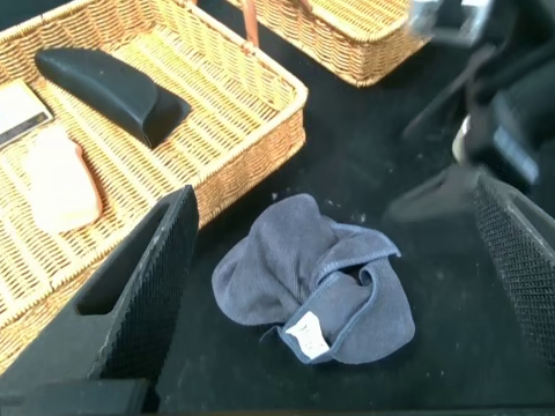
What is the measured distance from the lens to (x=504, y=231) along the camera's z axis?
96mm

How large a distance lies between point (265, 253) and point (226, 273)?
40 mm

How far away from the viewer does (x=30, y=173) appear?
1.206ft

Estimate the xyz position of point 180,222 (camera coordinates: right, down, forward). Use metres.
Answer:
(-0.027, 0.004, 0.110)

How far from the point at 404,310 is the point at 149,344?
0.231 meters

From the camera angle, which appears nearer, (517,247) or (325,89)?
(517,247)

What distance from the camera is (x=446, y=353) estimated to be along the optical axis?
293 mm

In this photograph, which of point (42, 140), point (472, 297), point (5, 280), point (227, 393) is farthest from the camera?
point (42, 140)

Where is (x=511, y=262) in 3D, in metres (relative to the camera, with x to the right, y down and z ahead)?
(0.061, 0.014, 0.093)

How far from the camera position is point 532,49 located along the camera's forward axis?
0.638ft

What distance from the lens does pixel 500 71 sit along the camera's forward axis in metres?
0.209

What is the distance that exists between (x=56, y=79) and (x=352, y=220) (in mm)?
364

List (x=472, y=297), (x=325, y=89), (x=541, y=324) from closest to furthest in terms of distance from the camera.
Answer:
(x=541, y=324) → (x=472, y=297) → (x=325, y=89)

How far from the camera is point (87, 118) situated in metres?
0.436

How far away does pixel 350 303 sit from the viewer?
258 mm

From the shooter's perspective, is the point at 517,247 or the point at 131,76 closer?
the point at 517,247

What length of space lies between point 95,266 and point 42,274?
0.089 meters

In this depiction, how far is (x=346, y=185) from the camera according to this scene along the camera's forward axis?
1.249 ft

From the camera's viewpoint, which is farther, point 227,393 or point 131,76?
point 131,76

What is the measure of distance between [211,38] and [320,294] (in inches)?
12.74

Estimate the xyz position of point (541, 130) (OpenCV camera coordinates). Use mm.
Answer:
(156, -46, 208)

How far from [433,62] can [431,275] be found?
0.943ft

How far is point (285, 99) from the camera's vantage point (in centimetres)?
38.9
